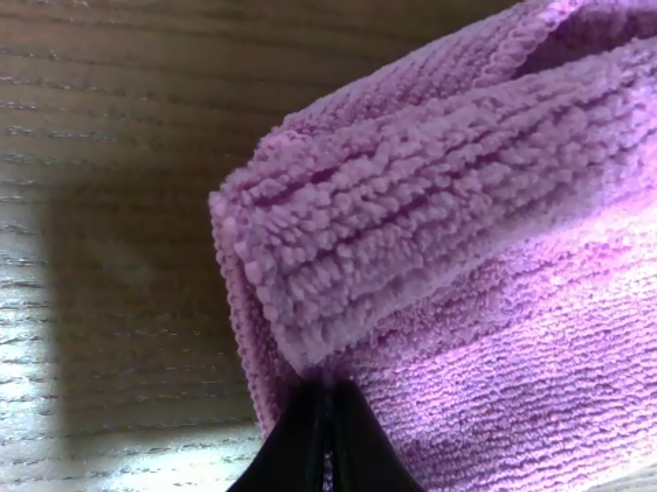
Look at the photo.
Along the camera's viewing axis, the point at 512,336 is 10 cm out.
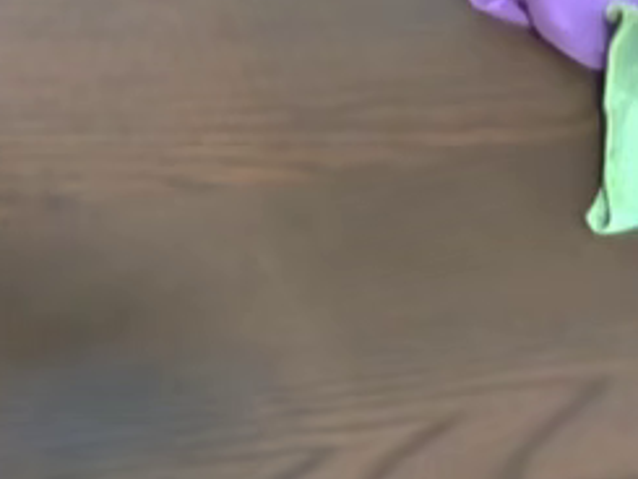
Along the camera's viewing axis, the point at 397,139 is 61 cm out.
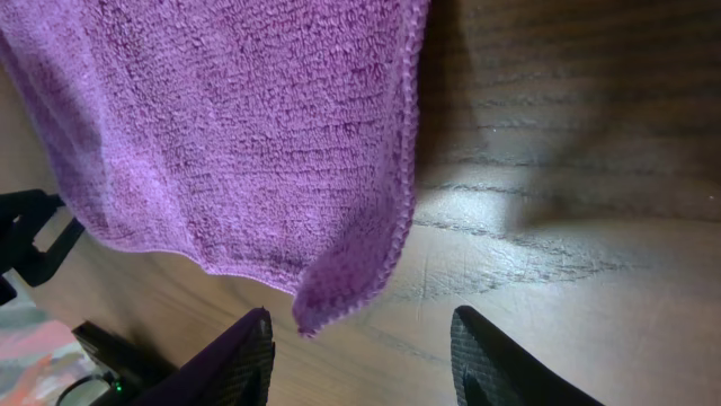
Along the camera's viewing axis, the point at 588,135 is 8 cm out.
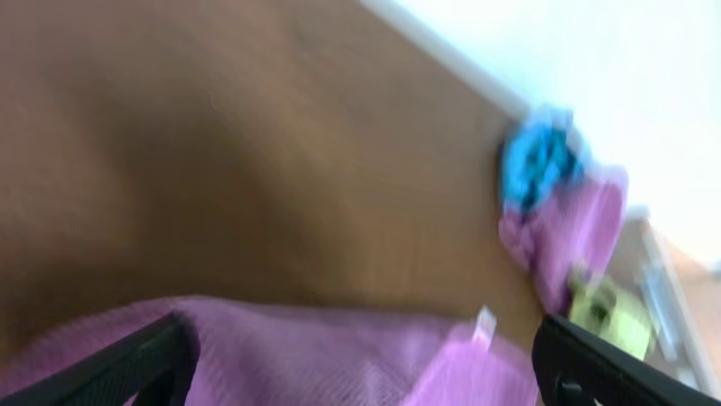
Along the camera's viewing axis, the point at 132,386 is 7 cm out.
